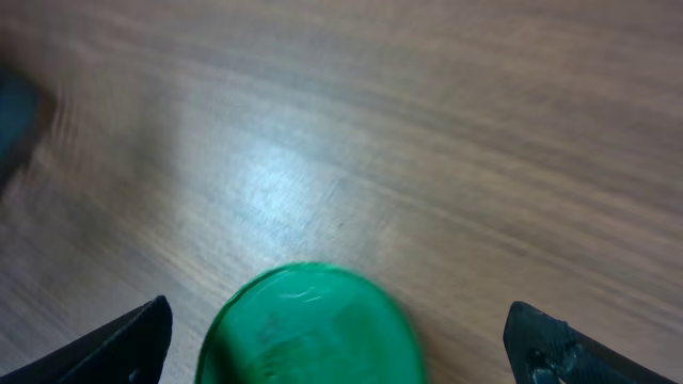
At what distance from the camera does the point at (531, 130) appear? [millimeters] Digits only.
194
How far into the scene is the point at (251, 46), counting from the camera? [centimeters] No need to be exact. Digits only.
27
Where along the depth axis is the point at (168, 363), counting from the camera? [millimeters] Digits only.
189
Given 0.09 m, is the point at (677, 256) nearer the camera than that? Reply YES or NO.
NO
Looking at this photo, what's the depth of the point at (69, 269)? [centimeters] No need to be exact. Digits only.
23
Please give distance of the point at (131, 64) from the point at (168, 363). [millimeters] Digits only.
238
